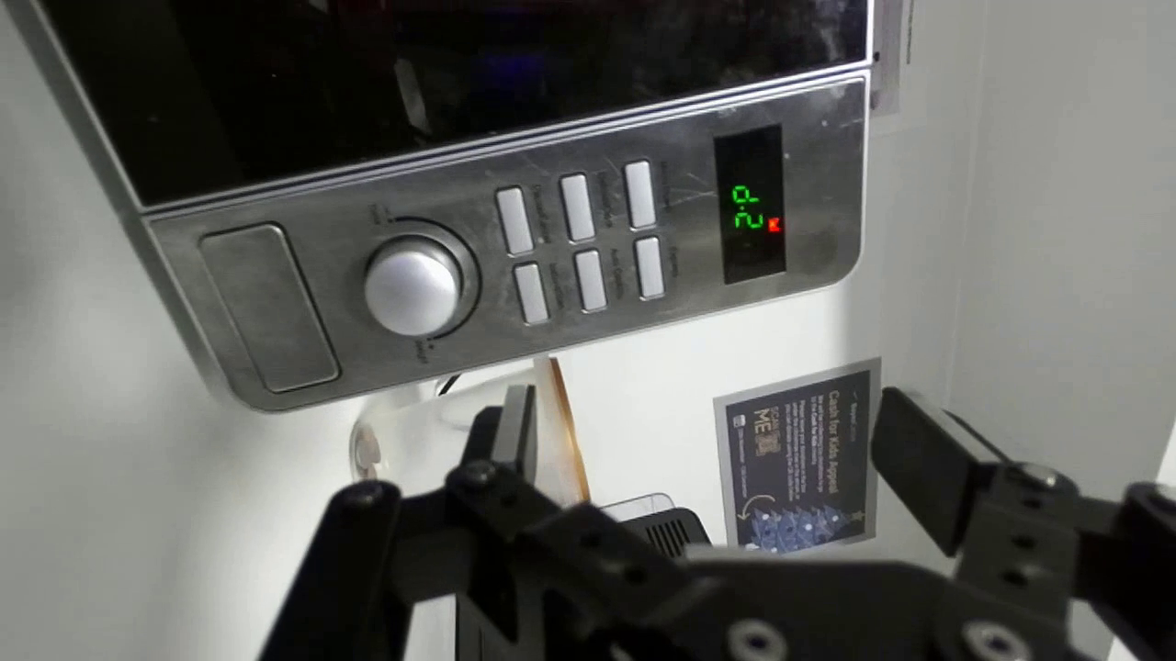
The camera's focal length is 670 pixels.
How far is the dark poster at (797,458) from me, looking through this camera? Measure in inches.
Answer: 37.6 in
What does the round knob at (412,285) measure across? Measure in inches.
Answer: 1.2 in
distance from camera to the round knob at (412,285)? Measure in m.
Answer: 0.220 m
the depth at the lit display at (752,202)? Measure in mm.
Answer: 238 mm
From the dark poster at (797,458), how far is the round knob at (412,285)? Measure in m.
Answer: 0.837 m
